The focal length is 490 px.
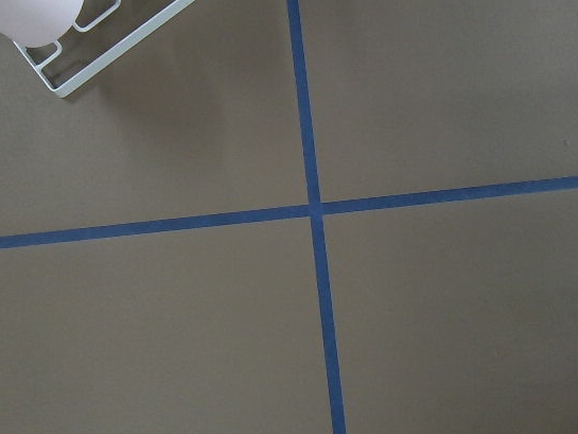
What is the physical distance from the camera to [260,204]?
0.402m

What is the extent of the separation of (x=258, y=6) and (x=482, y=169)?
231 mm

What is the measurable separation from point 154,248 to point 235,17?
8.18 inches

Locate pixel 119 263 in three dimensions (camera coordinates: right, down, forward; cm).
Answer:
(-13.8, 3.8, 40.1)

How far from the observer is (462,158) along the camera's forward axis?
0.398 m

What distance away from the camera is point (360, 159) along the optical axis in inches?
15.84

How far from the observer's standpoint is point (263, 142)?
40.9 cm

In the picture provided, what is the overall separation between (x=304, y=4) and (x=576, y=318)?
335 mm

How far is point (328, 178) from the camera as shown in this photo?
1.317 ft

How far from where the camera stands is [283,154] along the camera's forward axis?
40.6 cm

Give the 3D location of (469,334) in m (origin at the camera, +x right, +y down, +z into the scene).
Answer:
(0.139, 0.091, 0.378)

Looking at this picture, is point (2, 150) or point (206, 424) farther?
point (2, 150)

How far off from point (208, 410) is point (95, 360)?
9.9 cm

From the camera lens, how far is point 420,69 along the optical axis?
0.410 metres

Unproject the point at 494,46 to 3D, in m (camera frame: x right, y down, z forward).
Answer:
(0.170, -0.141, 0.410)

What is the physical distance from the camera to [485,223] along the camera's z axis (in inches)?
15.32

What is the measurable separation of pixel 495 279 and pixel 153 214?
27.8 cm

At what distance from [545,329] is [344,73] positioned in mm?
258

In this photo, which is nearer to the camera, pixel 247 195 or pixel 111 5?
pixel 247 195

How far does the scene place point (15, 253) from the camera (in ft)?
1.335
